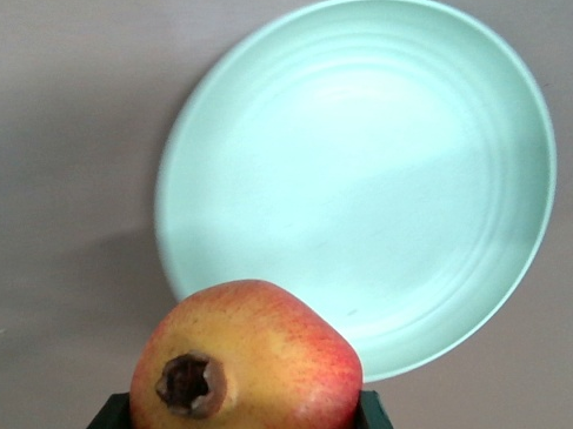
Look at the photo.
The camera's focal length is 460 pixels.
Query: How far is the plate at pixel <366, 169> to the fruit at pixel <246, 401> (cm)?
Result: It's about 18.4 centimetres.
Query: How far is point <471, 142> to point <125, 183> (cm)?
Result: It's about 20.7 centimetres.
Query: How far is point <61, 276> to point <378, 172> (cm)?
Result: It's about 20.2 centimetres.
Query: How far is point <534, 344> to point <525, 234> (cm)?
Result: It's about 10.3 centimetres.
